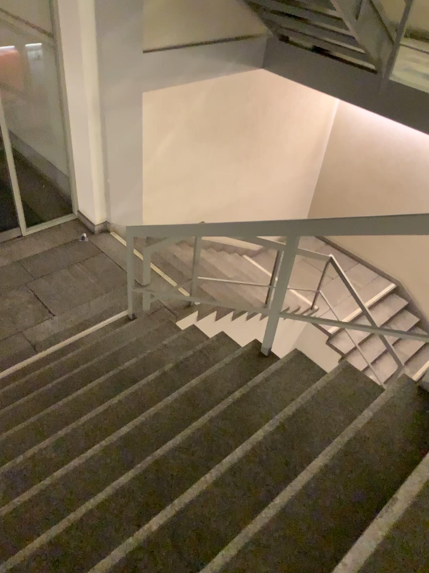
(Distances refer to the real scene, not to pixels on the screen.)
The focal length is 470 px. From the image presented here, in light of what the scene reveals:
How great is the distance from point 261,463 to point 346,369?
717 millimetres

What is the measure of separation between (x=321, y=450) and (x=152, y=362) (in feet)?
4.87

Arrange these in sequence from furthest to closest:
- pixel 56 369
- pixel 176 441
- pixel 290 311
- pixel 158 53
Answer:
pixel 158 53 → pixel 56 369 → pixel 290 311 → pixel 176 441

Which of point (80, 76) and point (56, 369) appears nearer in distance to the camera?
point (56, 369)

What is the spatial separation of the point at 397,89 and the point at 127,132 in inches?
105

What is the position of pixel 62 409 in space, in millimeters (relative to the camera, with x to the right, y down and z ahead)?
(-896, 765, 2797)

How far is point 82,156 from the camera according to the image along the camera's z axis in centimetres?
473

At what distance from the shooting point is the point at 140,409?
2.61 meters

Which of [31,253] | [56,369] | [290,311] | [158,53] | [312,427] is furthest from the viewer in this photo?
[31,253]

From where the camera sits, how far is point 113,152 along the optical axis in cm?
485

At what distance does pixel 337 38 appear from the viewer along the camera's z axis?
4.25 meters

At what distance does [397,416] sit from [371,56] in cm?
357

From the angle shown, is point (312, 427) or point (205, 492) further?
point (312, 427)

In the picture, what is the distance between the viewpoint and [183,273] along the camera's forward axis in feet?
14.3

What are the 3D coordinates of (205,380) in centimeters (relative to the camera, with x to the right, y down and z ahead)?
(-5, 58, 273)

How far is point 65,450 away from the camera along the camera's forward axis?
7.91 feet

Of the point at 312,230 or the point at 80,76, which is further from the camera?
the point at 80,76

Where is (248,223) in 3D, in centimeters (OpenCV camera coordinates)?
(19, -31, 257)

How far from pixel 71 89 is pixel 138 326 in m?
2.29

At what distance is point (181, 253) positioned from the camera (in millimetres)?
4434

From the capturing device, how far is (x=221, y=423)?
7.58 ft

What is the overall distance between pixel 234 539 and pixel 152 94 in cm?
425

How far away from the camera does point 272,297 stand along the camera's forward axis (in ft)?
8.17
